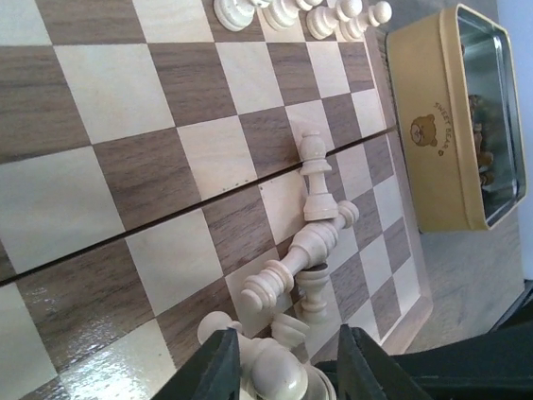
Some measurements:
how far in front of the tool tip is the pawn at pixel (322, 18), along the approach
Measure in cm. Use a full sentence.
Projected onto the approach axis, the distance from the fingertips to the pawn at pixel (322, 18) comes to 14.3 centimetres.

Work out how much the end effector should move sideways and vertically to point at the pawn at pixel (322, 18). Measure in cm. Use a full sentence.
You point straight at the pawn at pixel (322, 18) after moving 1.8 centimetres to the right and 8.4 centimetres up.

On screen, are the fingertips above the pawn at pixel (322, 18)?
No.

